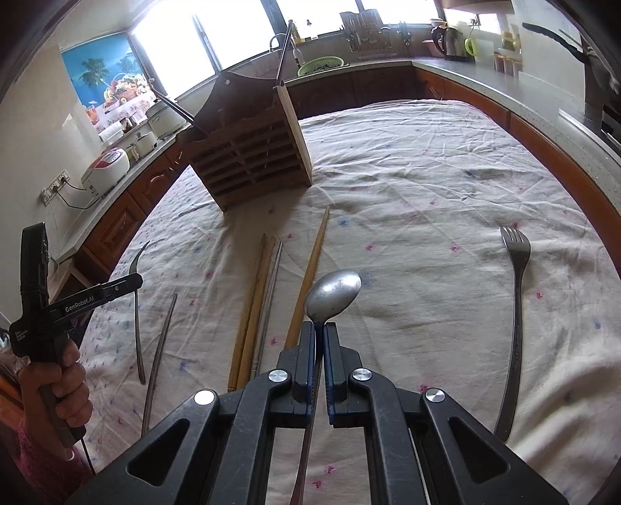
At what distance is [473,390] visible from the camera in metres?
0.112

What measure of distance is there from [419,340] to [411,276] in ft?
0.175

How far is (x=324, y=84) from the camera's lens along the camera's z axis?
40.83 inches

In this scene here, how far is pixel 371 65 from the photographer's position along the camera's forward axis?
91.2cm

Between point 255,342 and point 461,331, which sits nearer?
point 461,331

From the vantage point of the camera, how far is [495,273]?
15.3 cm

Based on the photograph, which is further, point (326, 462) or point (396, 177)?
point (396, 177)

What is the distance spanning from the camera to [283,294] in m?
0.205

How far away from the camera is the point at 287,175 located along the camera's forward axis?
29.3 centimetres

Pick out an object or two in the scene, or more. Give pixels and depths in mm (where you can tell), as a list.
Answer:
- thin metal stick [157, 361]: 195 mm
- steel spoon [333, 291]

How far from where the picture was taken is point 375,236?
0.706ft

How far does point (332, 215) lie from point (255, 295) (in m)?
0.116

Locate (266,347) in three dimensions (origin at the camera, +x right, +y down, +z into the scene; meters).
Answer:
(-0.038, 0.063, 0.176)

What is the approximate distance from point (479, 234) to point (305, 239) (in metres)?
0.171

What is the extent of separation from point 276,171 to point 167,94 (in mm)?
2559

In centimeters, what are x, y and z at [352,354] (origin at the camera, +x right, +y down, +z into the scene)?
(1.6, 3.7, 9.6)

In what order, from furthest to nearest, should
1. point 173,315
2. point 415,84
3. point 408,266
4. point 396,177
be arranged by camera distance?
point 415,84 → point 396,177 → point 173,315 → point 408,266

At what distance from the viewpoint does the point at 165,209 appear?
43.6 cm
